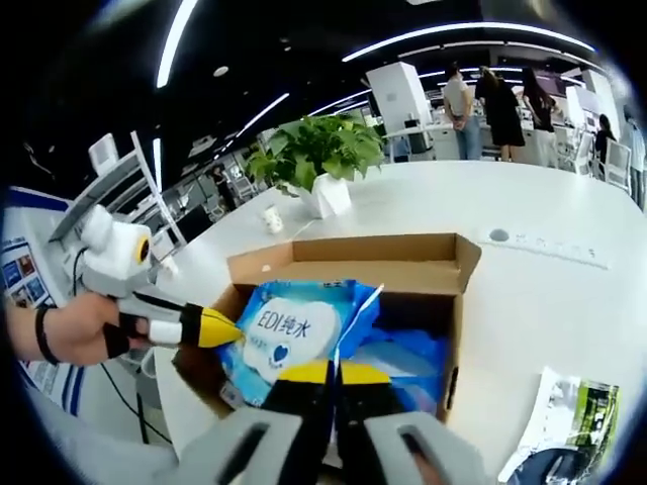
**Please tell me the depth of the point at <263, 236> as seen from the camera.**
68.5 centimetres

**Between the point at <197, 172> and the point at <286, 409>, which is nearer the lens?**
the point at <286, 409>

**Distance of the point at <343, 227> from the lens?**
52.0 centimetres

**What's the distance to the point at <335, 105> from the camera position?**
491.1 centimetres

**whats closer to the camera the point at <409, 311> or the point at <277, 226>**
the point at <409, 311>

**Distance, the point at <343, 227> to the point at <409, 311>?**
37.0 centimetres

